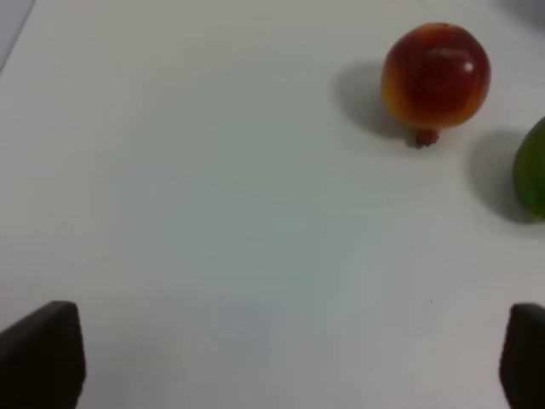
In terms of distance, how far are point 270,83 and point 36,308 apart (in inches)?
10.08

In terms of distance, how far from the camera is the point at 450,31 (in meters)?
0.372

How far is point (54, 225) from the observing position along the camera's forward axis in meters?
0.380

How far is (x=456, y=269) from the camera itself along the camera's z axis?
378mm

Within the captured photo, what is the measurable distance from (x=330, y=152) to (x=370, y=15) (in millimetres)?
161

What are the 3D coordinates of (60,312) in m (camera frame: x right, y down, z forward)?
(-0.046, 0.022, 0.112)

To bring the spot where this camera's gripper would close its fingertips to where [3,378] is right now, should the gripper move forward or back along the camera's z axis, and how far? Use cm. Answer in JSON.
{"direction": "back", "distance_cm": 3.3}

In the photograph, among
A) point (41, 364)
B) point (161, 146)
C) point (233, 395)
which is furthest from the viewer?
point (161, 146)

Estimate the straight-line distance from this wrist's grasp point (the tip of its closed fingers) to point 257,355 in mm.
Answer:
231

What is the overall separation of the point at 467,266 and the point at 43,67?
379 mm

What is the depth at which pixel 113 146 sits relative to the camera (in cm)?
41.2

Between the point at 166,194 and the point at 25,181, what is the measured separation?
10.5cm

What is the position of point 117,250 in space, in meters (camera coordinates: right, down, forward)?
(-0.115, 0.031, 0.375)

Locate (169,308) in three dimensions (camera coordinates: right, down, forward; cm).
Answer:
(-7.5, 7.0, 35.7)

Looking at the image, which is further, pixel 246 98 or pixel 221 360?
pixel 246 98

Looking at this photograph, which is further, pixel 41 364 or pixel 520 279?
pixel 520 279

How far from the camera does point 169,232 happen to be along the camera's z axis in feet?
1.258

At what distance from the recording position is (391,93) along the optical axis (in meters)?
0.396

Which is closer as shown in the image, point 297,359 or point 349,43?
point 297,359

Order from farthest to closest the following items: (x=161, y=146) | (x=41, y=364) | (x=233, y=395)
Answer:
(x=161, y=146), (x=233, y=395), (x=41, y=364)

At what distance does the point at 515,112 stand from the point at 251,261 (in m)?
0.266

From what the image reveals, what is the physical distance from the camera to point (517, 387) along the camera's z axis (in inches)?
4.64

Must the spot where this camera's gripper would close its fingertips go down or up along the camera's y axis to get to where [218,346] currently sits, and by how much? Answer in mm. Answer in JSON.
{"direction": "down", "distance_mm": 63}

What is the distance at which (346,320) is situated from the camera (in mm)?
357

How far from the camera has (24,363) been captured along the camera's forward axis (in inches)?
3.83

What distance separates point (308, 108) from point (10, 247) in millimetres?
254

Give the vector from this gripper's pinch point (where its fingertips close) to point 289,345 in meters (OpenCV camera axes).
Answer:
(0.005, 0.062, 0.224)
